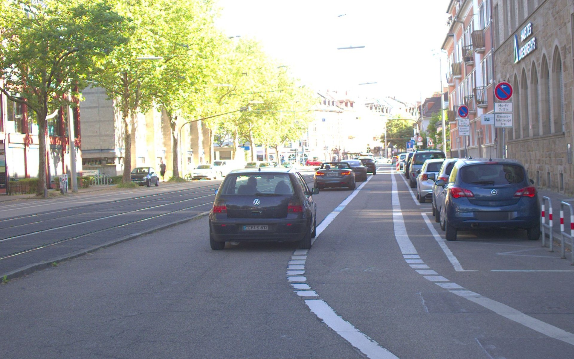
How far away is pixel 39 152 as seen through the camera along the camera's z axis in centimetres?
6663

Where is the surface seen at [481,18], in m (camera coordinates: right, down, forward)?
(12.32, -9.79, 64.17)

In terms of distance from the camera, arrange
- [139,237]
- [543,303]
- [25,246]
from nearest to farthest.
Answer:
[543,303] < [25,246] < [139,237]

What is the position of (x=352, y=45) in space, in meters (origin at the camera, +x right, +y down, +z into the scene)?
(4.01, -7.65, 60.56)

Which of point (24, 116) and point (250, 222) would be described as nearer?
point (250, 222)

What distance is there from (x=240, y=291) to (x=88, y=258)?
16.1 ft

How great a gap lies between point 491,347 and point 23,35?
170 ft

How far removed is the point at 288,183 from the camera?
16.4 meters

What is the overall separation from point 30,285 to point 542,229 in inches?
380

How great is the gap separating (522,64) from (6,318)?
3746cm

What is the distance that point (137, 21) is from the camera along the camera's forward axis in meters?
54.6

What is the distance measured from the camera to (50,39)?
49.8 meters

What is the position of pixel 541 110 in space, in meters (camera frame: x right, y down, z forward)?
(9.88, -2.49, 39.46)

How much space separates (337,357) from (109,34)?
4376 centimetres

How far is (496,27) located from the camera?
5482 cm

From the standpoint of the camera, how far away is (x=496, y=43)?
56.1 meters

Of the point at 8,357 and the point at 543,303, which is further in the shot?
the point at 543,303

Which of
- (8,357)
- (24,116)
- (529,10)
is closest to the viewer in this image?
(8,357)

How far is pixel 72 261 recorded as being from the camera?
50.1 feet

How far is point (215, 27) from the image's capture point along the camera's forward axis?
72.3 meters

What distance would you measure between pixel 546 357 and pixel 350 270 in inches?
242

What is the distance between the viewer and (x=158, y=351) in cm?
808

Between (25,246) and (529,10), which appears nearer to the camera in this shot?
(25,246)
